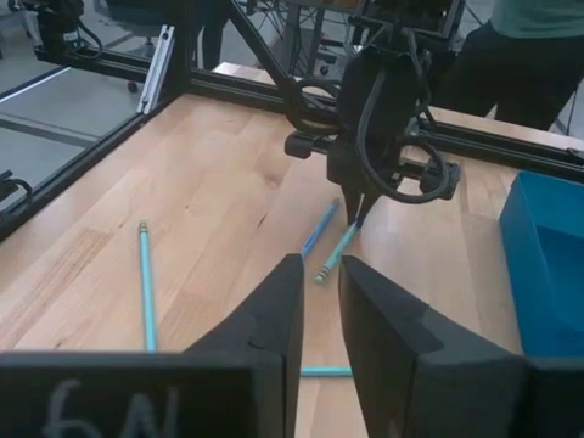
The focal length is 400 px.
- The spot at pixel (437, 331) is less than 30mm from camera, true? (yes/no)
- no
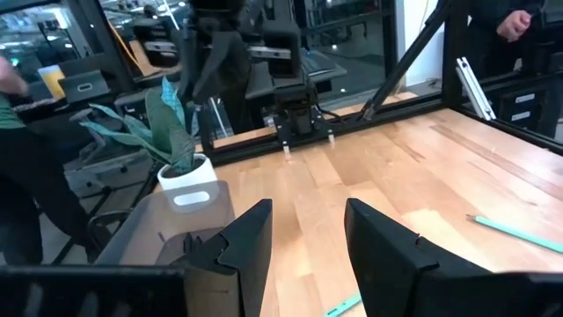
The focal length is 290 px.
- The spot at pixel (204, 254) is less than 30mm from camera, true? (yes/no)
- no
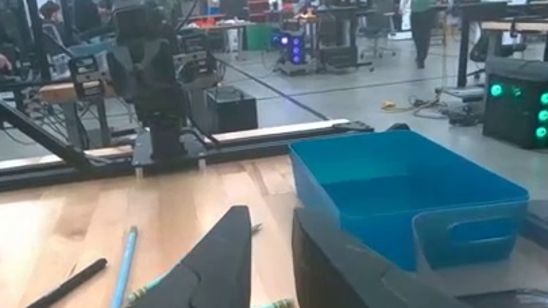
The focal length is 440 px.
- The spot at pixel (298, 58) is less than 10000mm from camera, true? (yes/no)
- yes
